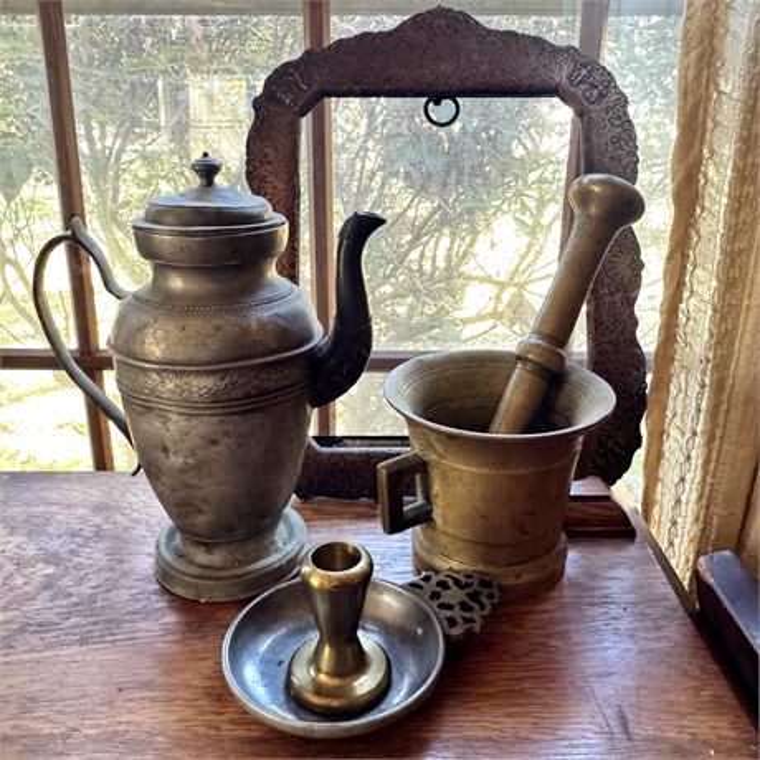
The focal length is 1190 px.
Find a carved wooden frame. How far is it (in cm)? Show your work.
Location: (465, 73)
Endpoints: (379, 33), (627, 466)
Apparent span = sqrt((627 - 379)^2 + (466 - 33)^2) = 499 px
True span: about 33.1 cm
Depth = focal length * true span / apparent span = 1190 * 33.1 / 499 = 78.9 cm
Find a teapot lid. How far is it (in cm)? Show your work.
Location: (207, 204)
Endpoints: (147, 205), (266, 202)
Apparent span = sqrt((266 - 147)^2 + (205 - 202)^2) = 119 px
True span: about 6.7 cm
Depth = focal length * true span / apparent span = 1190 * 6.7 / 119 = 67.0 cm
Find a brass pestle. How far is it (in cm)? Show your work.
Location: (565, 293)
Endpoints: (506, 432), (618, 177)
Apparent span = sqrt((618 - 506)^2 + (432 - 177)^2) = 279 px
True span: about 16.8 cm
Depth = focal length * true span / apparent span = 1190 * 16.8 / 279 = 71.7 cm
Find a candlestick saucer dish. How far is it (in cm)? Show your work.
Location: (294, 627)
Endpoints: (222, 666), (445, 650)
Apparent span = sqrt((445 - 222)^2 + (666 - 650)^2) = 224 px
True span: about 12.8 cm
Depth = focal length * true span / apparent span = 1190 * 12.8 / 224 = 68.0 cm
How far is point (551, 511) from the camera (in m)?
0.716
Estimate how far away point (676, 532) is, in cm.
85.9
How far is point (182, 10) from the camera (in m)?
0.927
